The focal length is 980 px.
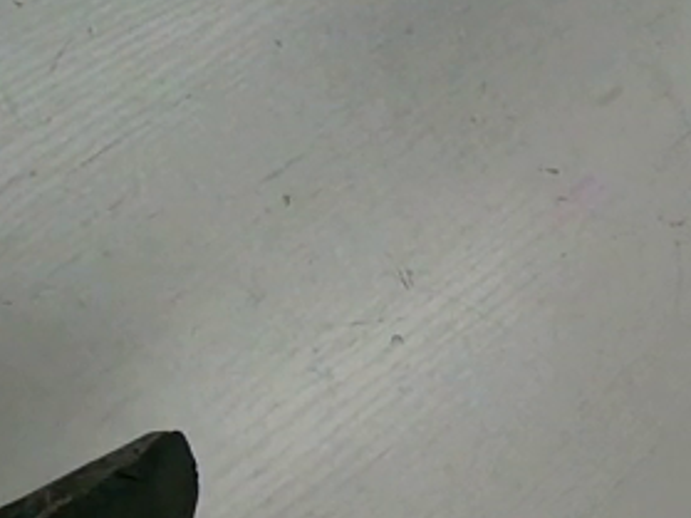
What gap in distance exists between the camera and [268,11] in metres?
0.300

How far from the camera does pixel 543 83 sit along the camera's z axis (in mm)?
332

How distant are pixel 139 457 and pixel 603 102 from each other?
251 millimetres

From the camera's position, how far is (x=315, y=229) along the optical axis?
303 mm

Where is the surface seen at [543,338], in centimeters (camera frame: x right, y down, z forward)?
(6.8, 2.7, 33.0)

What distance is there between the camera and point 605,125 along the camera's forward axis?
1.118 ft

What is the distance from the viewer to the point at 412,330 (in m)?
0.312

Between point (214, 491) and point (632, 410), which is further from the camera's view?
point (632, 410)

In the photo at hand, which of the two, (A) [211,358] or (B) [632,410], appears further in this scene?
(B) [632,410]

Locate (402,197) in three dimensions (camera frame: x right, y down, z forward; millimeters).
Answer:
(19, -19, 313)

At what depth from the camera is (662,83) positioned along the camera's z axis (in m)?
0.350

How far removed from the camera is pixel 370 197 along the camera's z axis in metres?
0.309

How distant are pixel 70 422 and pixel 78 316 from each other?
29 millimetres

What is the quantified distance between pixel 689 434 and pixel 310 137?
0.180 m

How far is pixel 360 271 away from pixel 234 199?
0.044 meters

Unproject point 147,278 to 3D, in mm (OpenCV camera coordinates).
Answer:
(-55, 6, 285)

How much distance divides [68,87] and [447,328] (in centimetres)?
13.2

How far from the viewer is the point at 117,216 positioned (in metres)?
0.283

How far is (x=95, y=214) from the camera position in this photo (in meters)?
0.281

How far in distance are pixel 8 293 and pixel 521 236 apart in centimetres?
15.9
